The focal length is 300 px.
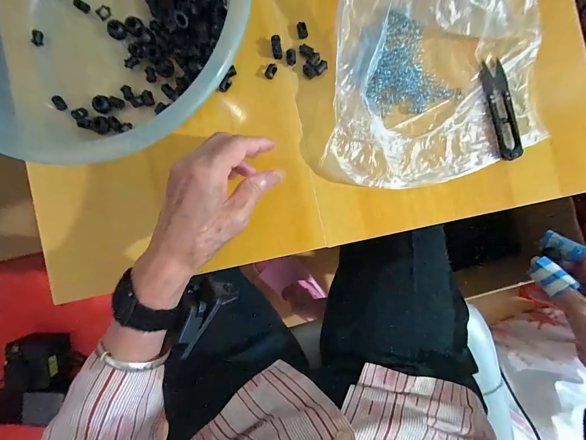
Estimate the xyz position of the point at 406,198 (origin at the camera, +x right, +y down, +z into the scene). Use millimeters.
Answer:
(117, -23, 307)

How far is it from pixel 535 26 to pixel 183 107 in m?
0.340

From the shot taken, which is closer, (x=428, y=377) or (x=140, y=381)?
(x=140, y=381)

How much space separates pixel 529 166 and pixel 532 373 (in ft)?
2.048

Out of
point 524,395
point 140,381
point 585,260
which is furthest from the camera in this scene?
point 524,395

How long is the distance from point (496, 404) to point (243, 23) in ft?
1.818

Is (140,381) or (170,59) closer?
(140,381)

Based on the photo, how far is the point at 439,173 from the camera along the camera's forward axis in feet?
0.997

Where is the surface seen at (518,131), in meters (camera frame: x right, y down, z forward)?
(0.226, -0.088, 0.296)

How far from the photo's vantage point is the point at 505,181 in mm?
306

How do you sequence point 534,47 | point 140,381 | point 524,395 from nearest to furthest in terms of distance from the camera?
point 140,381, point 534,47, point 524,395

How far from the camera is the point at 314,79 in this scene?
311 mm

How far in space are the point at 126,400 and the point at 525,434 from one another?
85.1 centimetres

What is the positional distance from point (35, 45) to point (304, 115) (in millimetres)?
292

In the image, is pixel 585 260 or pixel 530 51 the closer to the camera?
pixel 530 51

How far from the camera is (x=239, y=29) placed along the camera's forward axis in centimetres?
23.0

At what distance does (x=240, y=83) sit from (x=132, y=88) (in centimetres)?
11.3

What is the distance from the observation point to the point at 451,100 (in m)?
0.302

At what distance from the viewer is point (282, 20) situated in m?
0.312

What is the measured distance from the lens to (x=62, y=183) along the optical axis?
1.018 ft

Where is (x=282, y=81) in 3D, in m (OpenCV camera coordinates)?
(-0.011, -0.145, 0.312)

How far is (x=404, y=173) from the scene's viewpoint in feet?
0.993

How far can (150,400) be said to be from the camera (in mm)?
243
